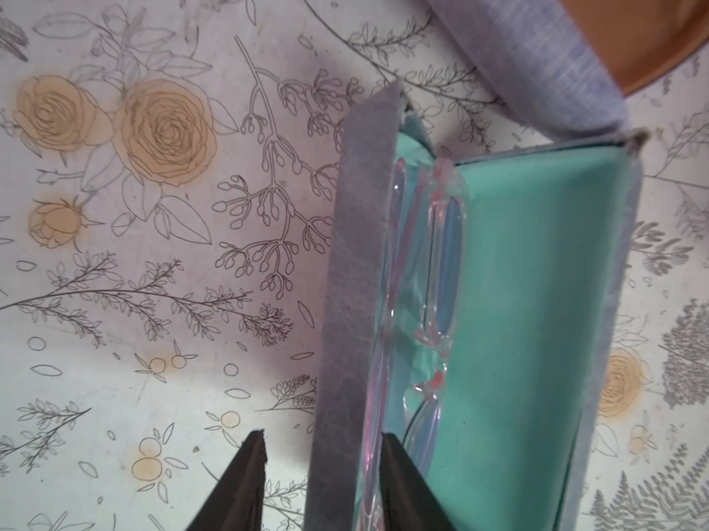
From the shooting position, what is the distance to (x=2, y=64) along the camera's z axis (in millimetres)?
104

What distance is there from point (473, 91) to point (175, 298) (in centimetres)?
16.3

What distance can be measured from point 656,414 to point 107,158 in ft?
1.043

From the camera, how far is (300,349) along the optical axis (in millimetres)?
139

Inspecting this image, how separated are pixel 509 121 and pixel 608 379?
0.148m

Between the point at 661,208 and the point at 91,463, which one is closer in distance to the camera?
the point at 91,463

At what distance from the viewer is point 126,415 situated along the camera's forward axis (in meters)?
0.123

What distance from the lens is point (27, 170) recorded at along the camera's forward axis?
0.109 metres

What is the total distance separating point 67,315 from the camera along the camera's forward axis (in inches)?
4.53

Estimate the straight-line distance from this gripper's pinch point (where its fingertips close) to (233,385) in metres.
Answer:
0.063

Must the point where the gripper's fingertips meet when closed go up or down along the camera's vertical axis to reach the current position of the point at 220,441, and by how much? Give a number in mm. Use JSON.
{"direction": "down", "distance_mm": 25}

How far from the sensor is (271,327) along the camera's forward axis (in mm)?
135

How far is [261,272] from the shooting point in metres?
0.132

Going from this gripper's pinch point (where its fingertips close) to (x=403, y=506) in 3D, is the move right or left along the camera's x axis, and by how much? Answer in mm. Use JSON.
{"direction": "right", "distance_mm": 18}

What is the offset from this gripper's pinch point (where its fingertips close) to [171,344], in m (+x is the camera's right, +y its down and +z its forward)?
(-0.074, -0.020, 0.032)

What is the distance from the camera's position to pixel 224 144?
0.408 feet

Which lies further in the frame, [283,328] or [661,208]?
[661,208]

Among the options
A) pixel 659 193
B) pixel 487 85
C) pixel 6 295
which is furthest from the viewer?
pixel 659 193

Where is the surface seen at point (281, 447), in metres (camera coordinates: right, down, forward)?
(-0.036, 0.083, 0.140)

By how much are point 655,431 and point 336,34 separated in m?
0.274

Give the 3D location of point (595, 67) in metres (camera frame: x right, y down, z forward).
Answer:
(0.071, -0.055, 0.096)

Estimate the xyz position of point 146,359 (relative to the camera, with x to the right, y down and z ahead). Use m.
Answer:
(-0.092, 0.039, 0.123)

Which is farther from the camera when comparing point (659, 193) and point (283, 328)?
point (659, 193)

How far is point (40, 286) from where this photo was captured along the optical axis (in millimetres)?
112

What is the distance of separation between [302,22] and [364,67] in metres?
0.031

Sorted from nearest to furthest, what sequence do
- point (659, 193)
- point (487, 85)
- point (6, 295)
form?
1. point (6, 295)
2. point (487, 85)
3. point (659, 193)

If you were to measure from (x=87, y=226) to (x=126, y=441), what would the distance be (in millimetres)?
90
